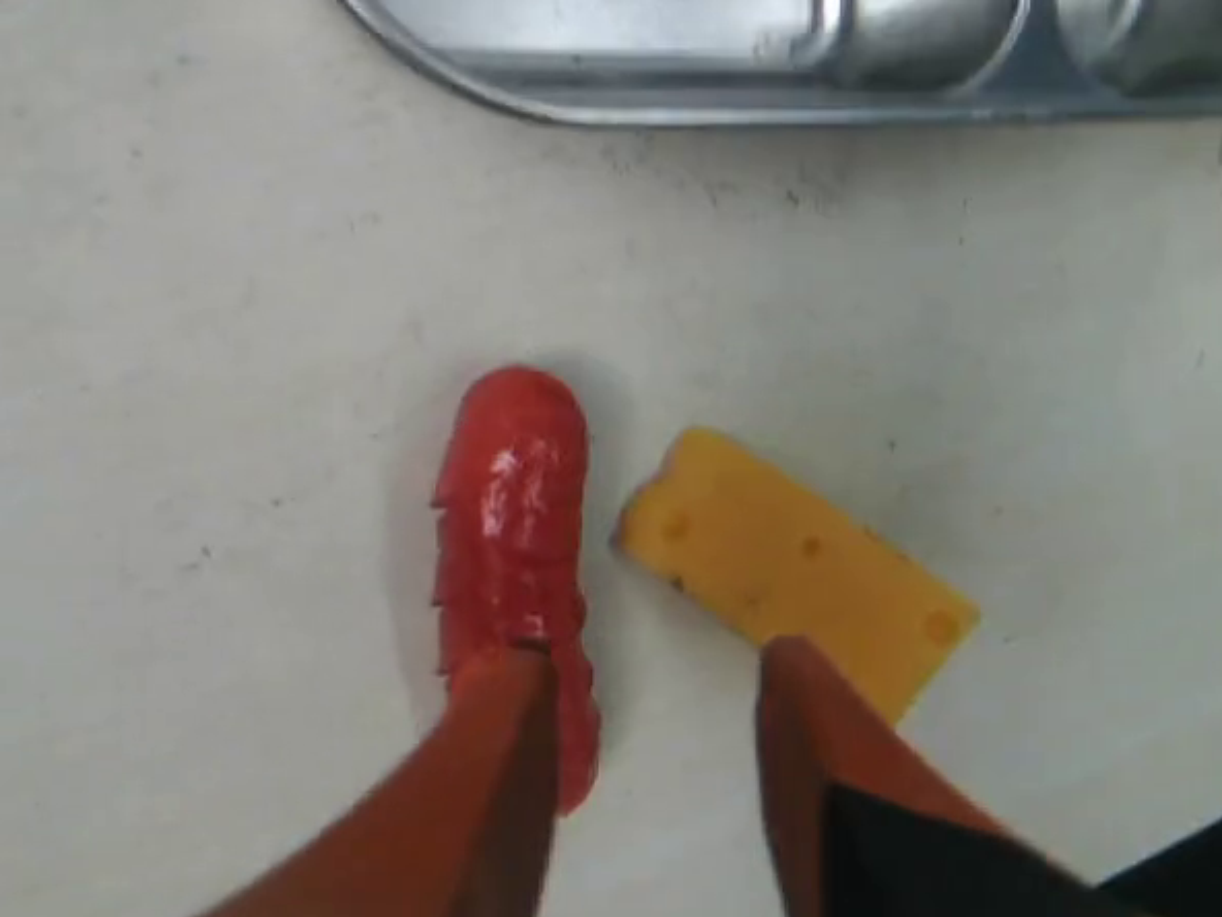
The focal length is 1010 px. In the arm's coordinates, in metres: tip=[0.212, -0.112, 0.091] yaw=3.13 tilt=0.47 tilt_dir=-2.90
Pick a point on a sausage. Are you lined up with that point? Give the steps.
Sausage: pixel (517, 517)
Going straight down, the gripper lands at: (471, 532)
Gap right in the image ≈ 0.007 m
Gap up in the image ≈ 0.003 m
Image right, in the arm's axes = (cos(yaw), sin(yaw)) = (cos(3.13), sin(3.13)) = (-1.000, 0.012)
Image up, in the arm's axes = (-sin(yaw), cos(yaw)) = (-0.012, -1.000)
Move = gap right × image right + gap up × image up = 0.007 × (-1.000, 0.012) + 0.003 × (-0.012, -1.000) = (-0.007, -0.003) m
New position = tip + move = (0.212, -0.112) + (-0.007, -0.003) = (0.205, -0.115) m
Distance to move = √((-0.007)² + (-0.003)²) = 0.008 m
Lined up (within 0.02 m)? 0.008 < 0.02, so yes
